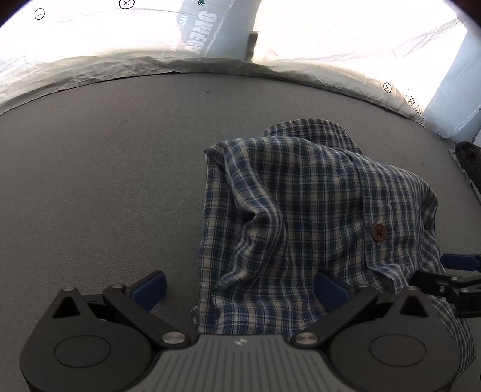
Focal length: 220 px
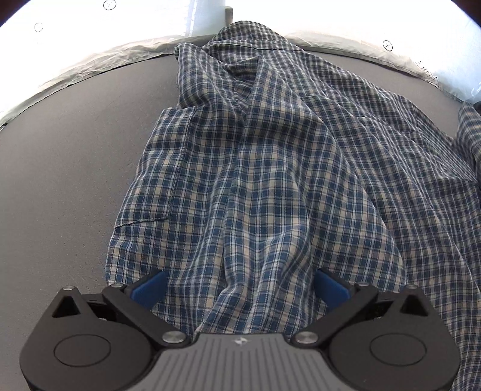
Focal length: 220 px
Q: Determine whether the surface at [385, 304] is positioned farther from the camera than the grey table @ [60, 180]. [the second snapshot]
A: No
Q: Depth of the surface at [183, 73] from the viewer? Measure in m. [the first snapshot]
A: Its depth is about 0.354 m.
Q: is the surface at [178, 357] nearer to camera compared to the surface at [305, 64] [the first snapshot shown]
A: Yes
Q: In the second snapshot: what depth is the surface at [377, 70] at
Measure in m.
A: Approximately 0.318 m.
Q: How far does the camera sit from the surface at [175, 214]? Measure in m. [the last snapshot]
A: Approximately 0.154 m.
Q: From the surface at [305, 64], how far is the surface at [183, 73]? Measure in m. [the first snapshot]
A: About 0.234 m, straight-line.
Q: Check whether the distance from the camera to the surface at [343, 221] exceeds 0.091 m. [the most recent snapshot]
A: Yes
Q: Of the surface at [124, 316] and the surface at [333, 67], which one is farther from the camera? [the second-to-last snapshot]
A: the surface at [333, 67]
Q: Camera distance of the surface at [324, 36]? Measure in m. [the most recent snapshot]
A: Roughly 0.317 m from the viewpoint.
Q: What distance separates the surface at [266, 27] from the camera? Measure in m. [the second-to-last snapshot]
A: I'd say 0.269 m.
